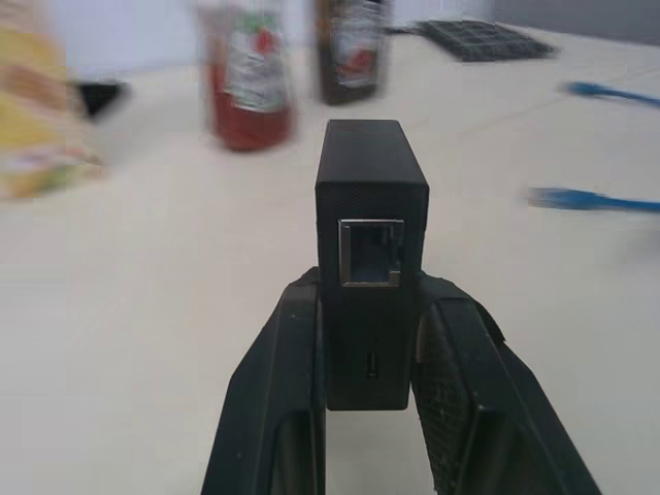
- Please determine how far apart the small black box at (370, 216) and the spot at pixel (400, 158) are. Use cm. Tell me briefly.
- Estimated: 1.6 cm.
- Estimate the camera's range to the spot at pixel (386, 125). Use cm. Tell me briefly.
- About 10.5 cm from the camera.
- Tell me the distance between the camera and the small black box at (370, 216). Use cm. Answer in a sentence.
- The camera is 7.3 cm from the small black box at (370, 216).
- The spot at pixel (395, 134) or the spot at pixel (377, 264): which one is farther away from the camera? Answer in a sentence.
- The spot at pixel (395, 134) is the more distant one.
